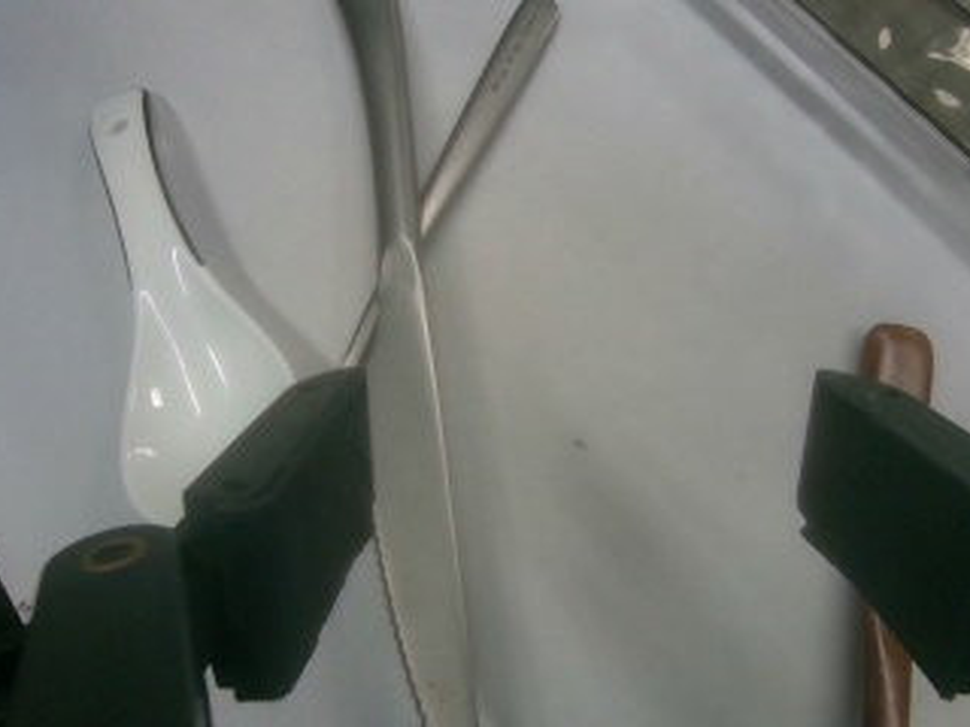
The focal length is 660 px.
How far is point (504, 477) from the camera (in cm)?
16.1
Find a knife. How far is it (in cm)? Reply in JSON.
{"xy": [407, 452], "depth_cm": 14.9}
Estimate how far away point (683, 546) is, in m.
0.156
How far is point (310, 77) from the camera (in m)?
0.192
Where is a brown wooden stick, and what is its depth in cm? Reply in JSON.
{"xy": [895, 365], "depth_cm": 16.0}
